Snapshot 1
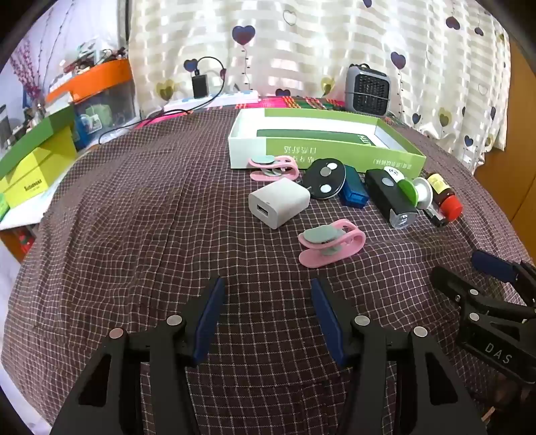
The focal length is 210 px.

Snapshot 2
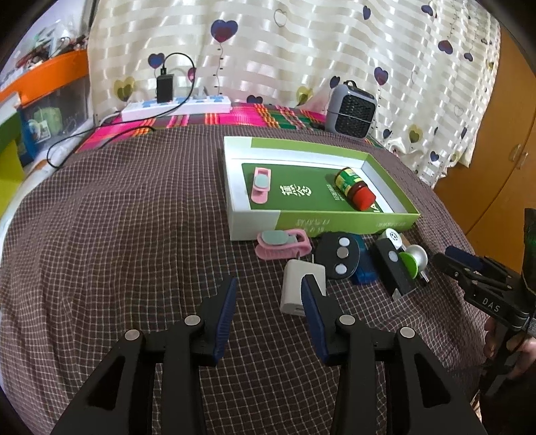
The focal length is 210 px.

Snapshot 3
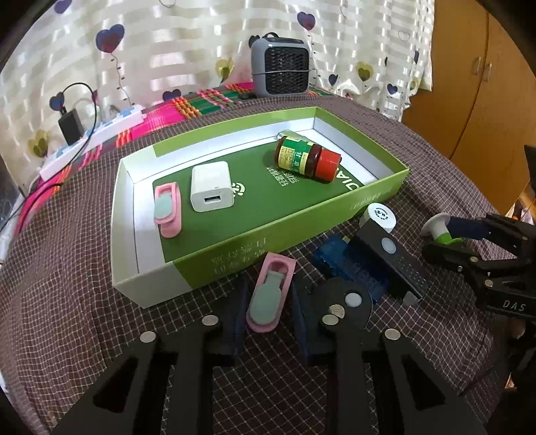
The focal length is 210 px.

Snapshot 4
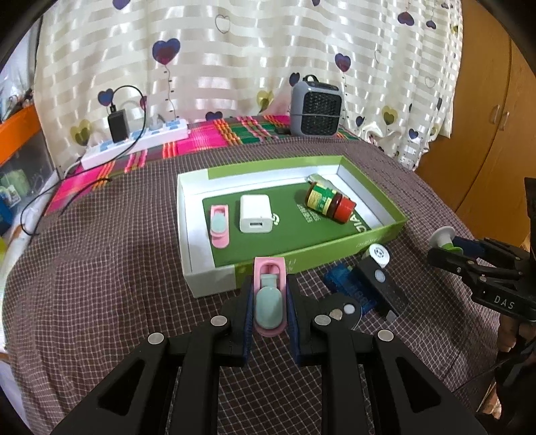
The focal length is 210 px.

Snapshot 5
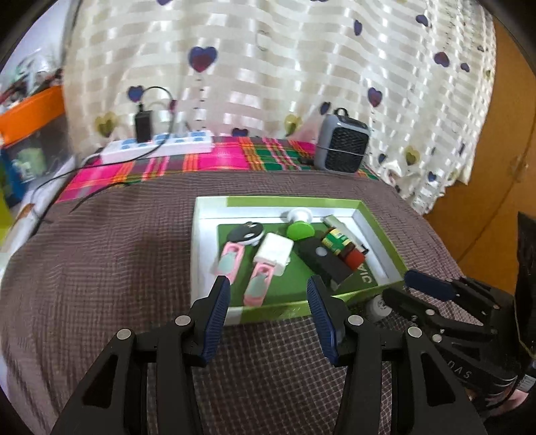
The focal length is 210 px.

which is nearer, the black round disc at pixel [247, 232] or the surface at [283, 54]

black round disc at pixel [247, 232]

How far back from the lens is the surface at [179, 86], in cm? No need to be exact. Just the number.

35

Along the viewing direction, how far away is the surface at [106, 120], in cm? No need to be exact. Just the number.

34

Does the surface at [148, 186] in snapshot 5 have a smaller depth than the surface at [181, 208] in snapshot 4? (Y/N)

N

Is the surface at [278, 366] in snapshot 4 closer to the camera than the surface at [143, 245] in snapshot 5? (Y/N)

Y

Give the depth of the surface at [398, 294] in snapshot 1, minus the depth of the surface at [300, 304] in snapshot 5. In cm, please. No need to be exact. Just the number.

-4

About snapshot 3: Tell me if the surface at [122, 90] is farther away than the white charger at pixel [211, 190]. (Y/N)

Y

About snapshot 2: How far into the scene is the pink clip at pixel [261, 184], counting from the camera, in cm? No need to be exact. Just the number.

21

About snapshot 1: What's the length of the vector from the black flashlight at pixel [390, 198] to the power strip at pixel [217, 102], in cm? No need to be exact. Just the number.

47

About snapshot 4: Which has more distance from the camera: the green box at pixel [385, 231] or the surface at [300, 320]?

green box at pixel [385, 231]

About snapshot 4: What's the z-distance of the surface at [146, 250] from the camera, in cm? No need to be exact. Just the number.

19

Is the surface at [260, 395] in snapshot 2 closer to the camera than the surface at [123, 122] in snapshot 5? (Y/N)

Y

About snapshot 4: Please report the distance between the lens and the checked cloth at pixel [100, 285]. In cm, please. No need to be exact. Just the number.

15

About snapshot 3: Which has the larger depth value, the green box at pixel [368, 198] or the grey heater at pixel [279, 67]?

grey heater

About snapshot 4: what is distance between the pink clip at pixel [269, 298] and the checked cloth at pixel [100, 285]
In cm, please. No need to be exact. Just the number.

18

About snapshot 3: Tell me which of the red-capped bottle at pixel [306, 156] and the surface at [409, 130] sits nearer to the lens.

red-capped bottle at pixel [306, 156]

